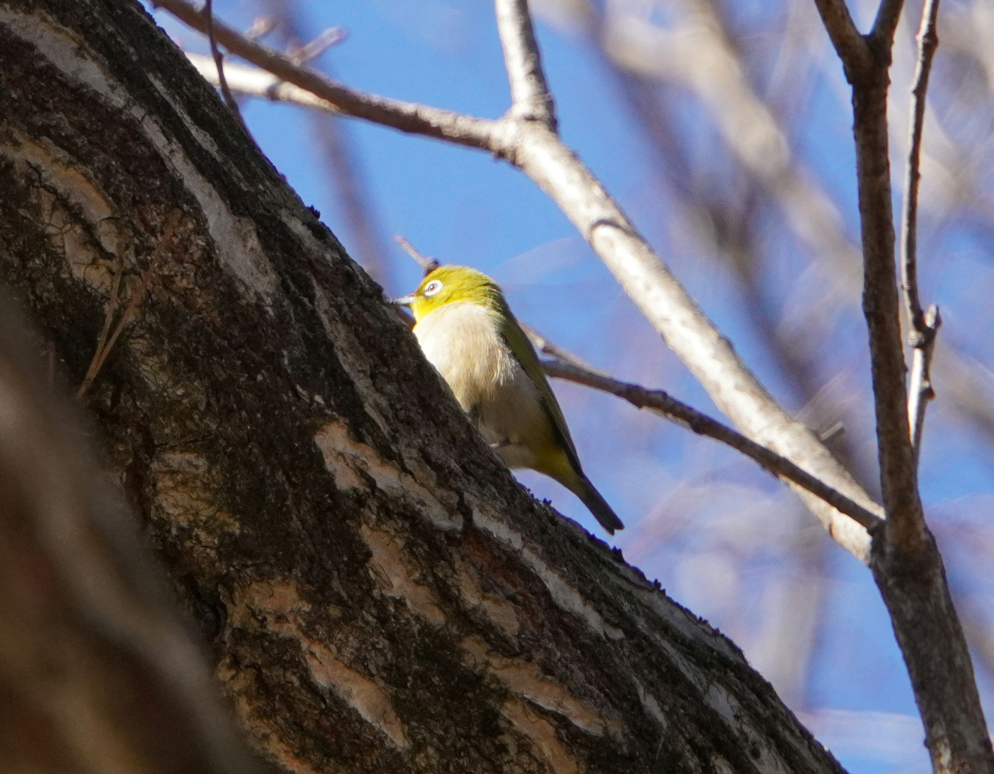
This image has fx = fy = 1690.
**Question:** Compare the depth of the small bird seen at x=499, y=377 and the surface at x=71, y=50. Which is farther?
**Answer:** The small bird seen at x=499, y=377 is further away.

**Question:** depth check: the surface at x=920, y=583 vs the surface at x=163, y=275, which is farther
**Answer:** It would be the surface at x=920, y=583.

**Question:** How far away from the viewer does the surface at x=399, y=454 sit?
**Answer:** About 31.9 centimetres.

